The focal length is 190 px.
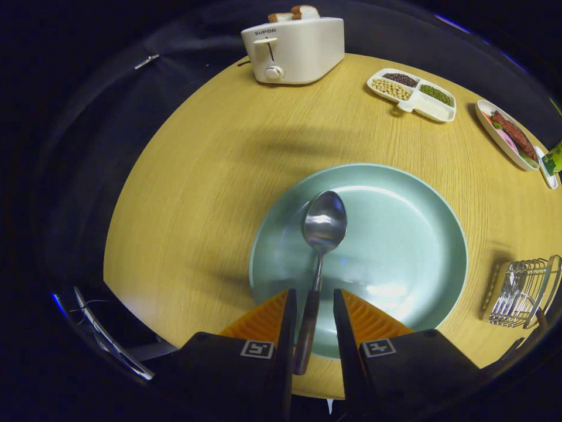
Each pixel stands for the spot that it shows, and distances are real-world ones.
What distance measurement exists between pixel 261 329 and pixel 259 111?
1.066ft

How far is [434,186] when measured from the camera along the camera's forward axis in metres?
0.169

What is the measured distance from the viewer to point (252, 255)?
16.1 cm

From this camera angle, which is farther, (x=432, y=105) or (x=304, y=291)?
(x=432, y=105)

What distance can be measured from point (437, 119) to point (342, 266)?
286mm

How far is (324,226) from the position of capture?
17.2cm

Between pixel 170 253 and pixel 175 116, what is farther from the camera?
pixel 175 116

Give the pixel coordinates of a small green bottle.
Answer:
(559, 156)

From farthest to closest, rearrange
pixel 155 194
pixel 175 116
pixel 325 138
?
pixel 175 116, pixel 155 194, pixel 325 138

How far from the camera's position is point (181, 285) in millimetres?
212

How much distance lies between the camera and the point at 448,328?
0.349 feet

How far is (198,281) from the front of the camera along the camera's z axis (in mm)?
207

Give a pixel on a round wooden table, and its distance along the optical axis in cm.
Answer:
[199,193], 24.6 cm

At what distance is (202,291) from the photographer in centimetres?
20.1

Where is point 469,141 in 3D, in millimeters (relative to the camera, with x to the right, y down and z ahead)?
(285, -136, 171)

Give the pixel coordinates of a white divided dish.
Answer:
[411, 94]

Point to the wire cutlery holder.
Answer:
(521,292)

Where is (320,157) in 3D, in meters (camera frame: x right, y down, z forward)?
(0.045, -0.074, 0.219)

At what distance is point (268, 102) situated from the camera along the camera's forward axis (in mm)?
283

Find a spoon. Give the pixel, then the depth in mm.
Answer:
(321,249), 169 mm

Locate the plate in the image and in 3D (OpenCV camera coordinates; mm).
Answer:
(416,234), at (131, 26, 152)

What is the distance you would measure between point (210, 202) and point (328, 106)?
0.235m

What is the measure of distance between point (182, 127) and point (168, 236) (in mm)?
249
